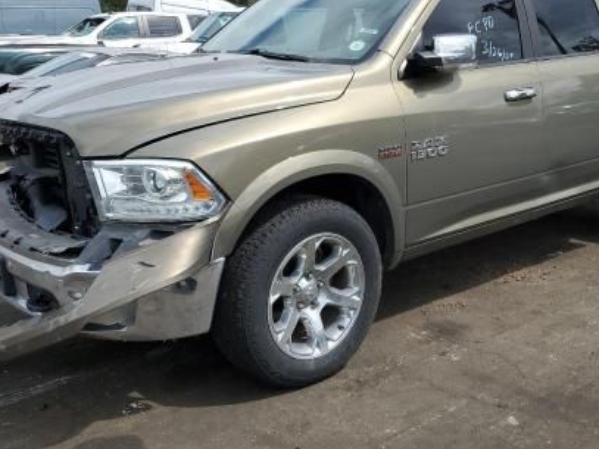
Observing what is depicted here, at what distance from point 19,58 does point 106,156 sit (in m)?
9.94

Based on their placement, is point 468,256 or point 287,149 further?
point 468,256

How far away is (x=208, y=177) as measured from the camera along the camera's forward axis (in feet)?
10.4

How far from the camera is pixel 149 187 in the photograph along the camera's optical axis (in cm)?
317

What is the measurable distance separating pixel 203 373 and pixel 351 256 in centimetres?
88

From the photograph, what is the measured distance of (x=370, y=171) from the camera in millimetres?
3683

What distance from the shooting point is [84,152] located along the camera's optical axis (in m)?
3.19

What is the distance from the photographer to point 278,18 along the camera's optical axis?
463cm

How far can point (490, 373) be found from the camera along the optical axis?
3.76 m

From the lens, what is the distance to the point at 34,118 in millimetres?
3453

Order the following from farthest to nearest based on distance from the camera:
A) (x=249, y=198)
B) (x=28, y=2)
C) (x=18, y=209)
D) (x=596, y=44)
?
1. (x=28, y=2)
2. (x=596, y=44)
3. (x=18, y=209)
4. (x=249, y=198)

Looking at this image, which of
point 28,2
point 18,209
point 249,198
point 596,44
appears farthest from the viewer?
point 28,2

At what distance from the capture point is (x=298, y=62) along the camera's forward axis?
4069 mm

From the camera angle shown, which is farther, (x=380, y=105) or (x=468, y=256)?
(x=468, y=256)

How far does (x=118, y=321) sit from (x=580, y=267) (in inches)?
132

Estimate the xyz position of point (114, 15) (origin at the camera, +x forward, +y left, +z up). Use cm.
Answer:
(1654, 374, 422)

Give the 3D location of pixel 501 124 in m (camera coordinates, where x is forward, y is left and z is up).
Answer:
(4.25, -1.07, 0.53)

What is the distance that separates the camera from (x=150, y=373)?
3.88 m

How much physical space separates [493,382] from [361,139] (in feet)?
4.10

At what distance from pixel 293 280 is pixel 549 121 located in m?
1.96

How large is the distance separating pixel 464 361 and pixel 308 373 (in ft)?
2.69

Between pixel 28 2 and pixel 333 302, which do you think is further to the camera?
pixel 28 2

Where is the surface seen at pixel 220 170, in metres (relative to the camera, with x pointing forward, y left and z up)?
(3.20, 0.31, 0.21)
